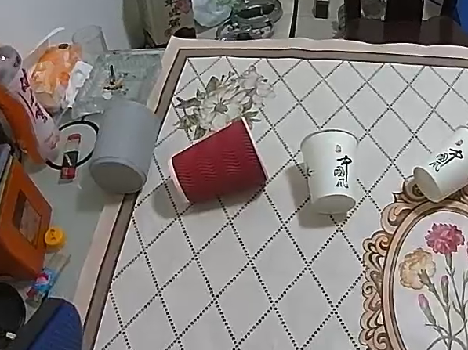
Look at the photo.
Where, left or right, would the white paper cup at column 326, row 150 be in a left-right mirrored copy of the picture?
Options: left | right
left
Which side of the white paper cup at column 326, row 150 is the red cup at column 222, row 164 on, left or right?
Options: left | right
left
